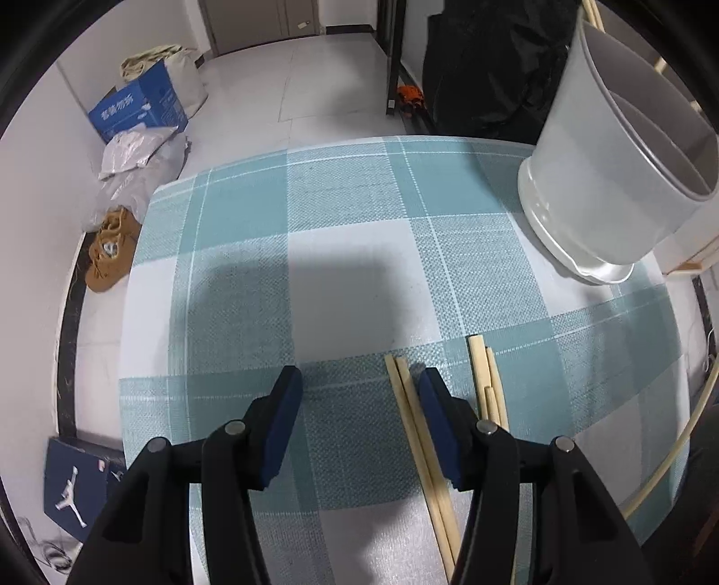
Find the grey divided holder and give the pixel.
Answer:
(606,179)

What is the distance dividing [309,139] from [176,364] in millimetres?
864

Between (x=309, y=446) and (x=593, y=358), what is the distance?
6.68 inches

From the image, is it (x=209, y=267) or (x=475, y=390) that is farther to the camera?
(x=209, y=267)

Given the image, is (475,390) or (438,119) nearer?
(475,390)

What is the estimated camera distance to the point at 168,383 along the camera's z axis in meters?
0.118

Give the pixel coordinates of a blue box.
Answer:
[134, 111]

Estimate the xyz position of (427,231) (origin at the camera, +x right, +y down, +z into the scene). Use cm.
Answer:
(3.9, -4.4, 15.2)

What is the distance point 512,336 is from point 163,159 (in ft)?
3.317

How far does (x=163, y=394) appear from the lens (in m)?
0.115

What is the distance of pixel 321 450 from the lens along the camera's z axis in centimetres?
11.1

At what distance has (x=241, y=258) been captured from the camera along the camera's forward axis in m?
0.144

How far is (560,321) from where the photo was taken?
13.2 centimetres

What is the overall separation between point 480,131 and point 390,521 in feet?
1.432

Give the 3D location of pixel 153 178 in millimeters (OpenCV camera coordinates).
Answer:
(-631, -395, 608)

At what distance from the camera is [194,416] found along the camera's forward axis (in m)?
0.113

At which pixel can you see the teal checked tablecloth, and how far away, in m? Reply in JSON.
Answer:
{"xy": [342, 216], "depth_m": 0.154}

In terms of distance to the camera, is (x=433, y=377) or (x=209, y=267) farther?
(x=209, y=267)

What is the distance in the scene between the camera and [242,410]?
0.116 m

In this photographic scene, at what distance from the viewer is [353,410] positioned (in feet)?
0.387

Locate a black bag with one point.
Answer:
(485,68)
